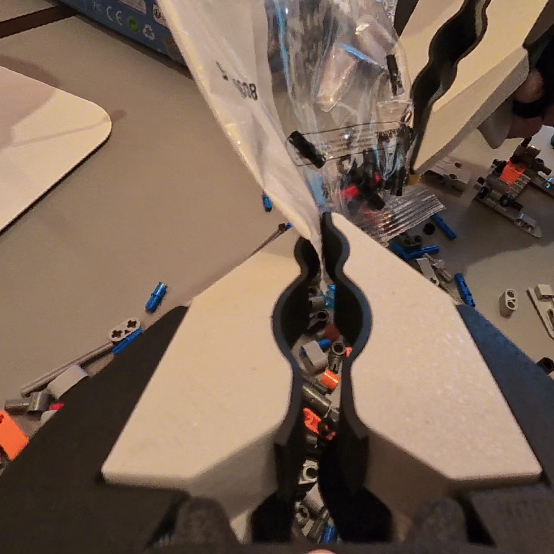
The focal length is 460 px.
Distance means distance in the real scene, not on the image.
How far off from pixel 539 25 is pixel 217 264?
19.0 centimetres

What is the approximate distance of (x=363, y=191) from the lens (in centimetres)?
15.2

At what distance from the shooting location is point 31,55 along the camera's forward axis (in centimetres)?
35.3

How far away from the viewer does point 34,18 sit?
382 mm

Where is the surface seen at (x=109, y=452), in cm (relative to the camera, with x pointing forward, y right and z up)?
(7.0, -2.4, -2.5)

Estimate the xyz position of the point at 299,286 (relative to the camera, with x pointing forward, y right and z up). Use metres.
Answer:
(0.102, 0.006, -0.002)

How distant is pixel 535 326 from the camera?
0.859 feet

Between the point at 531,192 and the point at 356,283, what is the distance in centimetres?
30.8

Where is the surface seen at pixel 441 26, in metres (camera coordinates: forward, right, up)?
(0.198, 0.076, 0.115)

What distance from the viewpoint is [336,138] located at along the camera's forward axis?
138mm

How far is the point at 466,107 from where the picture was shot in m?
0.178

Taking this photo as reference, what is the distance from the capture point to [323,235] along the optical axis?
0.122m

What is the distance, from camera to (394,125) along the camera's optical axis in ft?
0.540

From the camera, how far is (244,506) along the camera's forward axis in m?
0.075
